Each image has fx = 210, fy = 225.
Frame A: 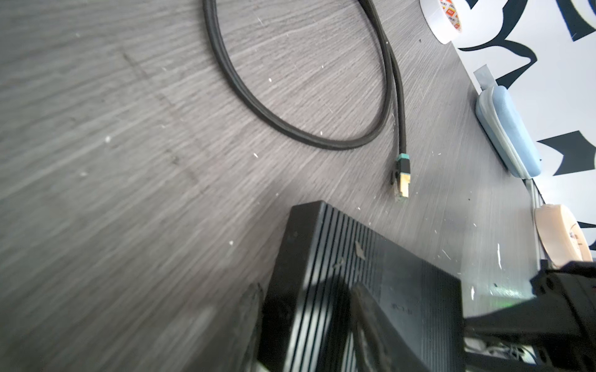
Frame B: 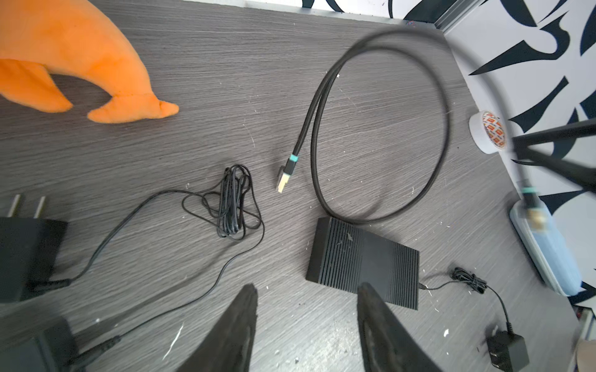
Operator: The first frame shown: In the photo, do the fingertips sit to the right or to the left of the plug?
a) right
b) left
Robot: b) left
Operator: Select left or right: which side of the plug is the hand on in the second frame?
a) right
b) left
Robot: b) left
